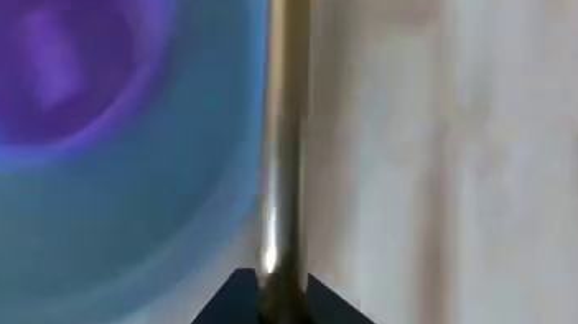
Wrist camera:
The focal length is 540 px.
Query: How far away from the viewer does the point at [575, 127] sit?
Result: approx. 252mm
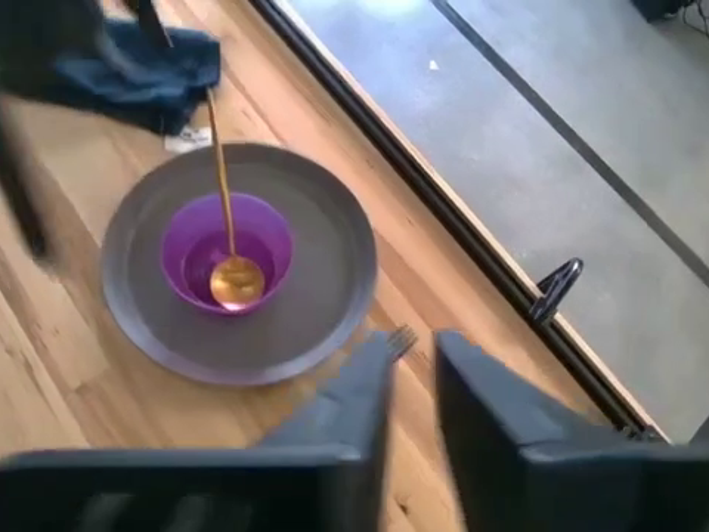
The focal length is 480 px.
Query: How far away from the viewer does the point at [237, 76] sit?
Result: approx. 609mm
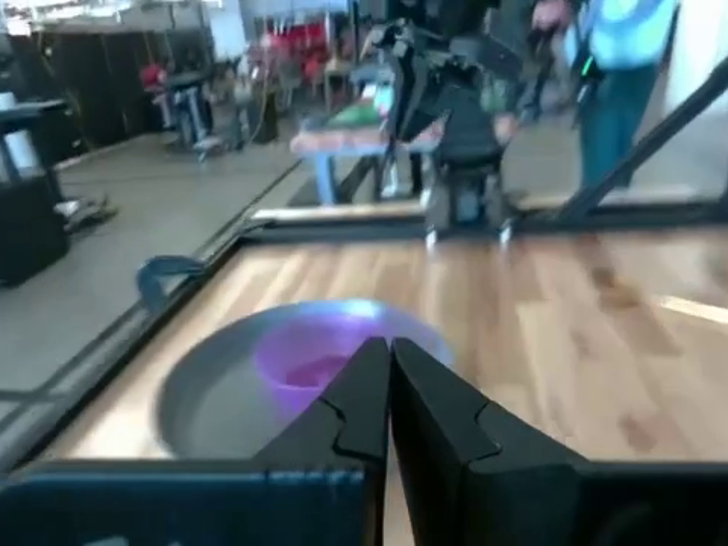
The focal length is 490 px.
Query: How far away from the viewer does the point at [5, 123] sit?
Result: approx. 3428mm
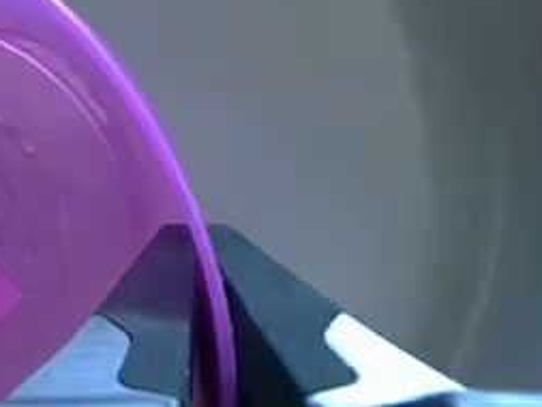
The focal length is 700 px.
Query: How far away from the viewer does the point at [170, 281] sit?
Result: approx. 84mm
